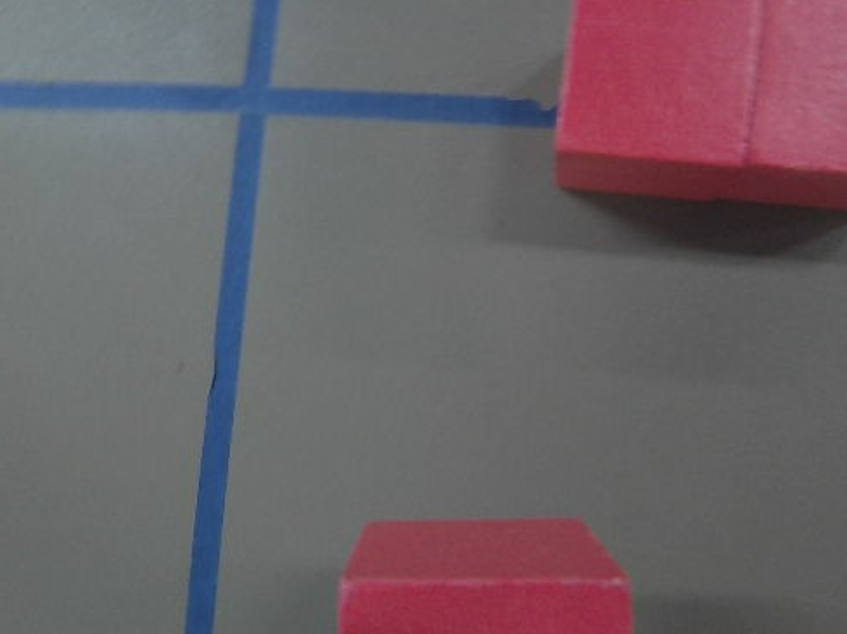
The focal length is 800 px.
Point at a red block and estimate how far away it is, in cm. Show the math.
Position in the image: (434, 591)
Edges: (341, 592), (628, 592)
Apparent size = 628 - 341 = 287 px
Real size ≈ 4.9 cm
Depth = focal length × real size / apparent size = 800 × 4.9 / 287 = 13.7 cm
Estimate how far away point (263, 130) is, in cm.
28.6
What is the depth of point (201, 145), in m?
0.29
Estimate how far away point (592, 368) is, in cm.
26.1
